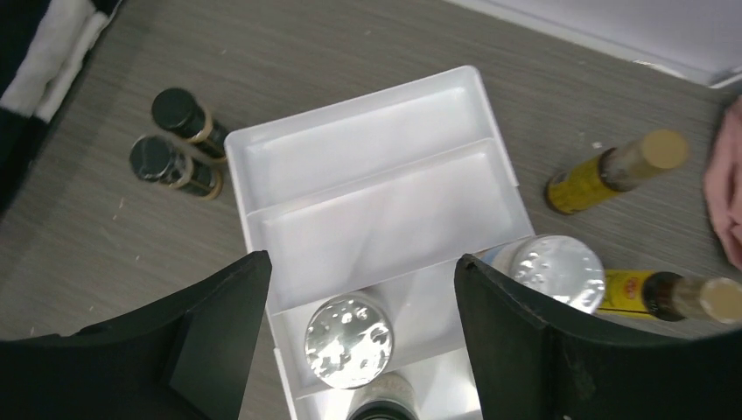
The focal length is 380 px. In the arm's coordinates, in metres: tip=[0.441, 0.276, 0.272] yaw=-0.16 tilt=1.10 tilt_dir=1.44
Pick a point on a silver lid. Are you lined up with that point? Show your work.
Silver lid: pixel (348, 339)
Where the gripper would land, going straight down: (377, 285)
Offset right in the image: about -0.014 m
Offset up in the image: about -0.040 m
Image right, in the arm's axes = (cos(yaw), sin(yaw)) = (cos(-0.16), sin(-0.16)) = (0.987, -0.159)
Image up, in the arm's axes = (-sin(yaw), cos(yaw)) = (0.159, 0.987)
Move = offset right * image right + offset up * image up = -0.014 * (0.987, -0.159) + (-0.040) * (0.159, 0.987) = (-0.020, -0.037) m
New position = tip + move = (0.441, 0.276) + (-0.020, -0.037) = (0.421, 0.239) m
Length of the move = sqrt((-0.020)^2 + (-0.037)^2) = 0.042 m
Lined up (within 0.02 m)? 0.042 >= 0.02, so no
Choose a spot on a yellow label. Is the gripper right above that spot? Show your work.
Yellow label: pixel (578, 190)
Where the gripper would land, going straight down: (377, 285)
Offset right in the image: about 0.179 m
Offset up in the image: about 0.077 m
Image right, in the arm's axes = (cos(yaw), sin(yaw)) = (cos(-0.16), sin(-0.16)) = (0.987, -0.159)
Image up, in the arm's axes = (-sin(yaw), cos(yaw)) = (0.159, 0.987)
Move = offset right * image right + offset up * image up = 0.179 * (0.987, -0.159) + 0.077 * (0.159, 0.987) = (0.189, 0.048) m
New position = tip + move = (0.441, 0.276) + (0.189, 0.048) = (0.630, 0.324) m
Length of the move = sqrt(0.189^2 + 0.048^2) = 0.195 m
Lined up (within 0.02 m)? 0.195 >= 0.02, so no
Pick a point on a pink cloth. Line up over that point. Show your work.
Pink cloth: pixel (722, 179)
Where the gripper would land, going straight down: (377, 285)
Offset right in the image: about 0.352 m
Offset up in the image: about 0.102 m
Image right, in the arm's axes = (cos(yaw), sin(yaw)) = (cos(-0.16), sin(-0.16)) = (0.987, -0.159)
Image up, in the arm's axes = (-sin(yaw), cos(yaw)) = (0.159, 0.987)
Move = offset right * image right + offset up * image up = 0.352 * (0.987, -0.159) + 0.102 * (0.159, 0.987) = (0.364, 0.045) m
New position = tip + move = (0.441, 0.276) + (0.364, 0.045) = (0.805, 0.321) m
Length of the move = sqrt(0.364^2 + 0.045^2) = 0.367 m
Lined up already (within 0.02 m)? 0.367 >= 0.02, so no
